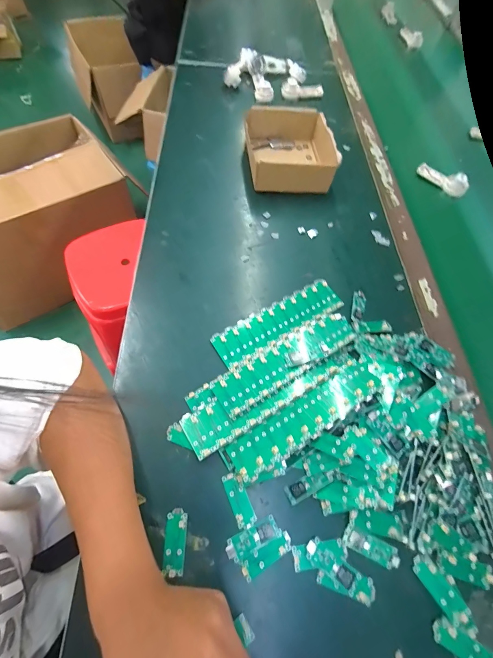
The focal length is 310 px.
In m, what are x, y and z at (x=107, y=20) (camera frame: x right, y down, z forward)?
(-0.771, -1.716, 1.709)

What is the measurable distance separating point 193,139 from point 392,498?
65.2 centimetres

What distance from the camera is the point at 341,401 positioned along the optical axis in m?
0.34

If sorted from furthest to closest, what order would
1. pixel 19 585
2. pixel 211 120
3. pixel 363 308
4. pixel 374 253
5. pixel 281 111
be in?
1. pixel 211 120
2. pixel 281 111
3. pixel 374 253
4. pixel 363 308
5. pixel 19 585

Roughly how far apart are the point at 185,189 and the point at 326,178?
23.6 cm

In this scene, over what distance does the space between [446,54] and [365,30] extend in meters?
0.26

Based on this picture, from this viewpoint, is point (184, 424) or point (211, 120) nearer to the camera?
point (184, 424)

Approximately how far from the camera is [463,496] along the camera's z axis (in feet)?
1.00

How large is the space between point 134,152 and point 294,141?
62.20 inches

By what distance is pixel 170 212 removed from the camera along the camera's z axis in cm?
49.6

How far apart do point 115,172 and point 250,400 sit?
0.99 metres

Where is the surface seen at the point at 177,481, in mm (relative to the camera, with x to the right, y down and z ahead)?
(-70, 154, 312)

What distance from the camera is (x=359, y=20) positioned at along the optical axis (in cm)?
98.6

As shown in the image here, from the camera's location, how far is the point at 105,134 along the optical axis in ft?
5.70

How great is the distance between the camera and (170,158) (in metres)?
0.55

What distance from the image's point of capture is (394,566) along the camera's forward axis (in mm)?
285

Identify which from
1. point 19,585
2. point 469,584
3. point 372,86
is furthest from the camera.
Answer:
point 372,86

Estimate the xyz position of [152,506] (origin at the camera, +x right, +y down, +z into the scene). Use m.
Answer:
(-0.092, 0.173, 0.300)

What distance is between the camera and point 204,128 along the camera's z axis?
612 mm

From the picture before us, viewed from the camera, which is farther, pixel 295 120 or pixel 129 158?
pixel 129 158

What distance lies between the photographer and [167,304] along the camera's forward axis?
1.388ft

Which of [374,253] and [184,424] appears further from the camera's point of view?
[374,253]

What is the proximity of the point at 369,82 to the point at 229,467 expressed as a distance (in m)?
1.26
